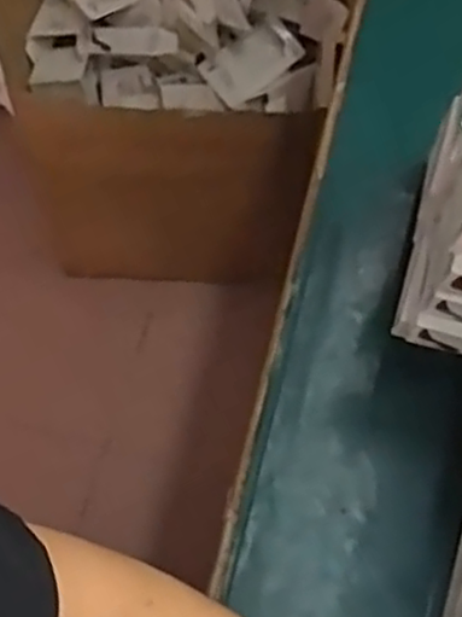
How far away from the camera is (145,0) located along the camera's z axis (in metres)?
1.538

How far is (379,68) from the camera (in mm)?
1155

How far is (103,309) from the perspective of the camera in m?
1.613

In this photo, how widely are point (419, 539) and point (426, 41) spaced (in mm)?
723

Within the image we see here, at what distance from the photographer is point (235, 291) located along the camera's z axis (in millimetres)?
1550

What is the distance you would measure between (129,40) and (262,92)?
9.70 inches

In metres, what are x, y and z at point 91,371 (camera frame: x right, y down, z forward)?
(-0.273, 0.128, 1.622)

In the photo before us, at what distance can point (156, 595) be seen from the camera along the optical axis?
1.216 feet

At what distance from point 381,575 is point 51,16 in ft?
3.976

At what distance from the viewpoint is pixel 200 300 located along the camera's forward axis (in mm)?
1584

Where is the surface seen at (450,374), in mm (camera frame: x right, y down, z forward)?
(191, 59, 709)

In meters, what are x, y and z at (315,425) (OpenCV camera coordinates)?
(0.072, 0.100, 0.687)

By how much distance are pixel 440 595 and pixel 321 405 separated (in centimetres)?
18.7

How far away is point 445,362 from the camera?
714 mm

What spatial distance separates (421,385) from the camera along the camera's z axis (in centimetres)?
71.4

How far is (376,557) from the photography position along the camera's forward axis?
0.622 meters

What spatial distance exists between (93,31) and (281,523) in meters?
1.099
